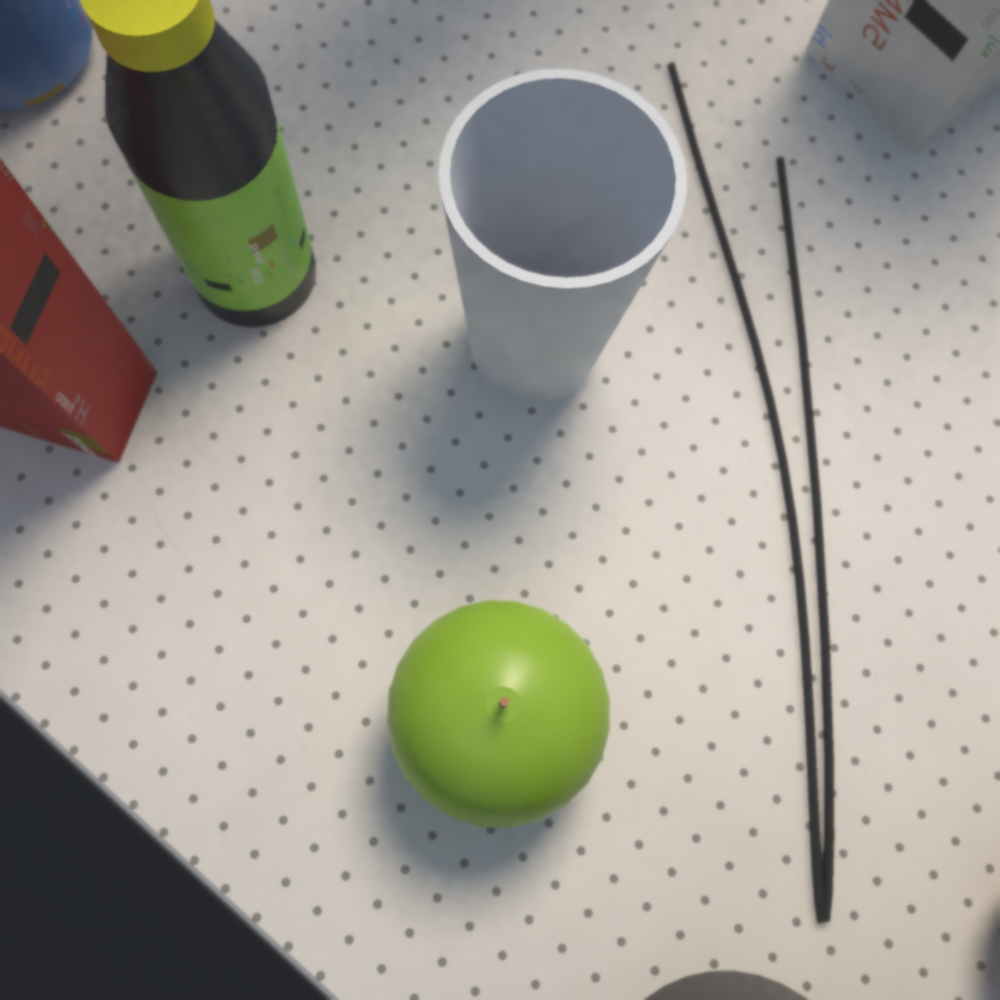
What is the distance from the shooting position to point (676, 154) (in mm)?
283

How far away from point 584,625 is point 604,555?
26 mm

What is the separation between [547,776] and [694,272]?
0.21m

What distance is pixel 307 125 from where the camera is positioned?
0.41 meters

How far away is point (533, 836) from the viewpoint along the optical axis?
1.118ft

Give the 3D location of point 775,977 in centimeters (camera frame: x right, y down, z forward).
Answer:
(8.9, 15.5, 33.2)

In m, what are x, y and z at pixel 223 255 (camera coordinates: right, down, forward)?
(-0.090, -0.079, 0.332)

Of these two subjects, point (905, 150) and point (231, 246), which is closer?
point (231, 246)

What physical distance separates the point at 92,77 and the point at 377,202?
0.13 metres

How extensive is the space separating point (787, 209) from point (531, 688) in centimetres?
22.8

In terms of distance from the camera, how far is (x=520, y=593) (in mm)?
362

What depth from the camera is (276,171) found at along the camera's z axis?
31.3 centimetres

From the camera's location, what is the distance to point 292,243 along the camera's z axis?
0.35m

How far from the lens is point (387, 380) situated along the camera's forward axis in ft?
1.25

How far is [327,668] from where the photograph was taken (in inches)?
13.88

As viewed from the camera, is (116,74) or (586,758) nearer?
(116,74)

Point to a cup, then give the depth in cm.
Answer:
[555, 213], 34.5 cm

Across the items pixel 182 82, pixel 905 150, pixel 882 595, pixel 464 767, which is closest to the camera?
pixel 182 82
